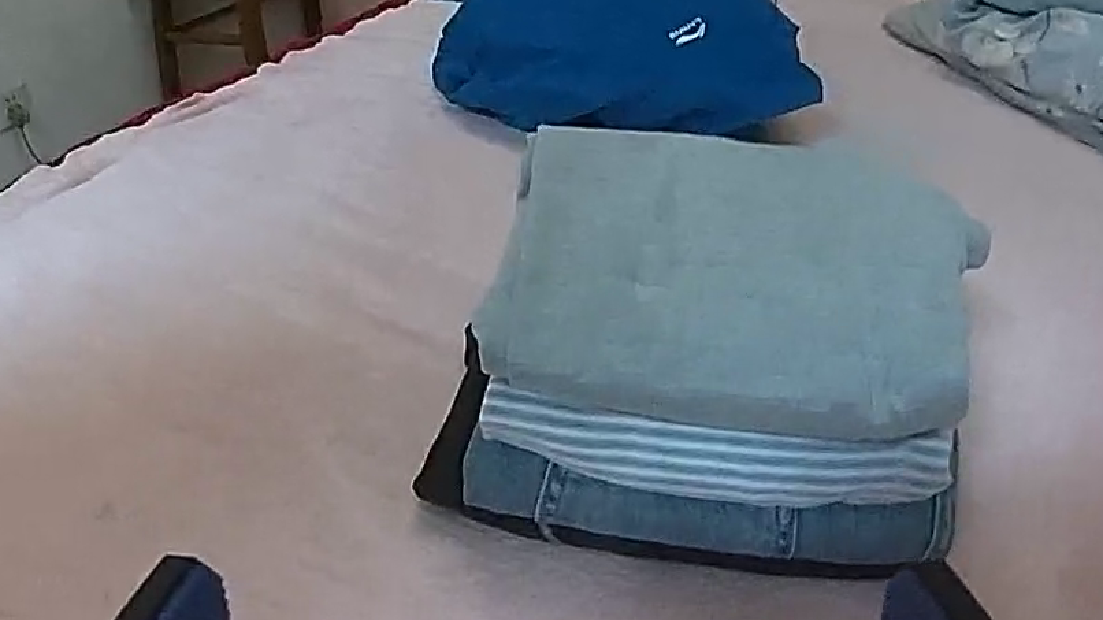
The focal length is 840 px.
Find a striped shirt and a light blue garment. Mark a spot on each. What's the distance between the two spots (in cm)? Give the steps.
Striped shirt: pixel (624, 449), depth ≈ 32.5 cm
Light blue garment: pixel (715, 282), depth ≈ 32.2 cm
Gap in the image plane ≈ 7.4 cm
Depth gap = 32.5 - 32.2 = 0.3 cm
Distance = √(gap in the image plane² + depth gap²) = √(7.4² + 0.3²) = 7.4 cm
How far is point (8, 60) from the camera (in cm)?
144.0
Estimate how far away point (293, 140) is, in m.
0.755
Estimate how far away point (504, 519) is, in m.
0.372
